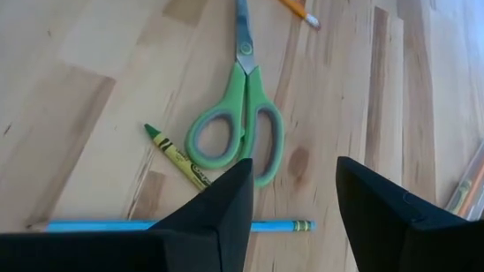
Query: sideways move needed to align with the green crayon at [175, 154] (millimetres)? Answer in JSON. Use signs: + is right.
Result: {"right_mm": -76}
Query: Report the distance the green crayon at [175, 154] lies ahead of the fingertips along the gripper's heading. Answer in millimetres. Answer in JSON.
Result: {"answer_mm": 84}
